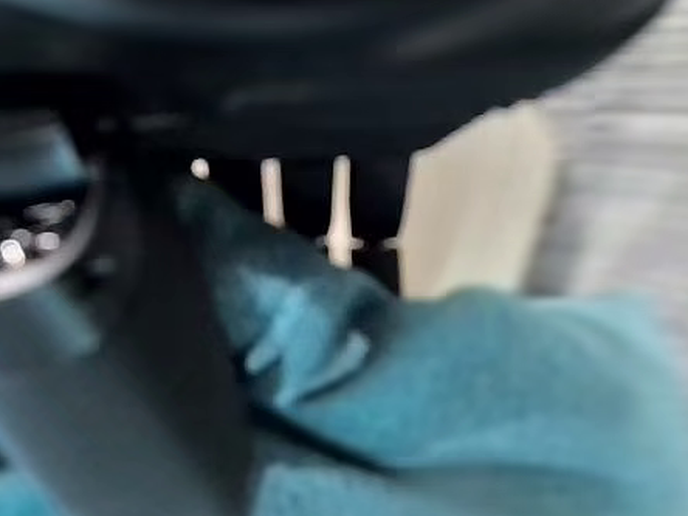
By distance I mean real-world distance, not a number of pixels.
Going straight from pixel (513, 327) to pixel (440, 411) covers 28mm.
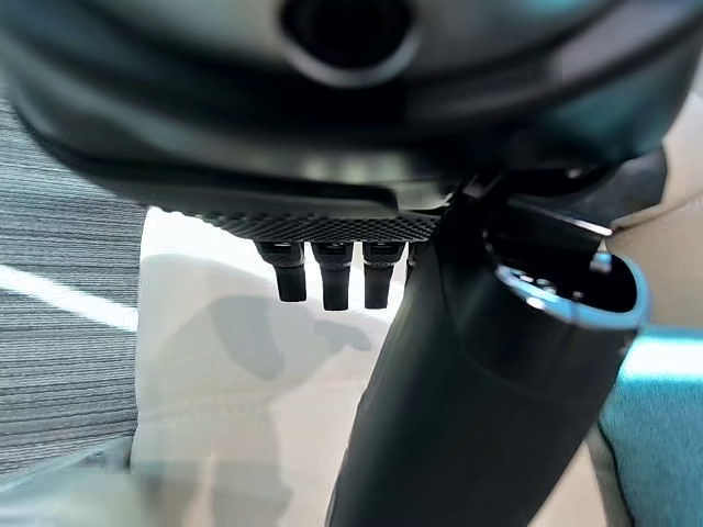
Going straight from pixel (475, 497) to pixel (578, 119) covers 81mm.
